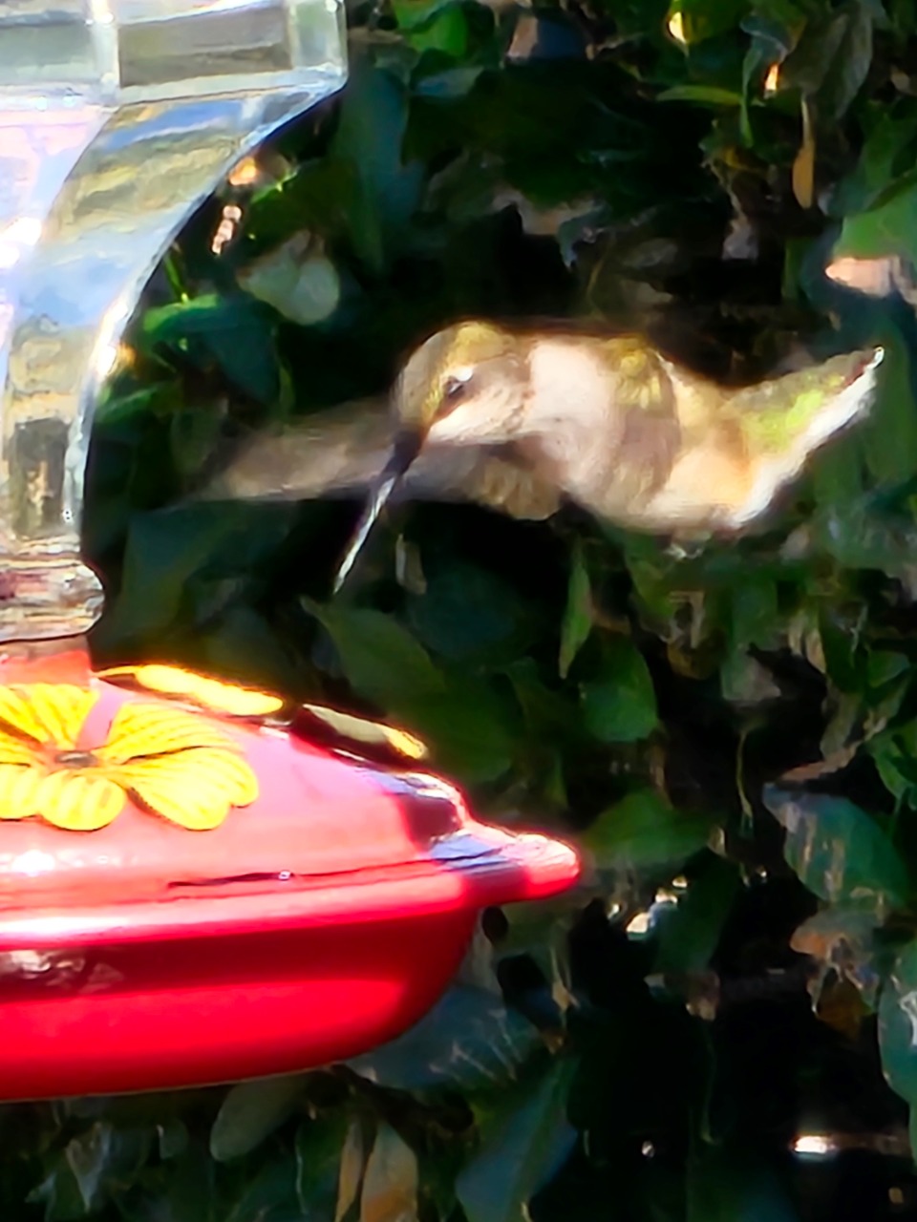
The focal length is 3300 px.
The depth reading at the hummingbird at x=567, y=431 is 17.6 inches.
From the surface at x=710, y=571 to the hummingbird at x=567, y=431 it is 2.0 inches.
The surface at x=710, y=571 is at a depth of 15.9 inches.
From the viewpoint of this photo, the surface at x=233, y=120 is 14.1 inches away.
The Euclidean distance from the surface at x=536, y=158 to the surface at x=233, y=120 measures 2.7 inches.
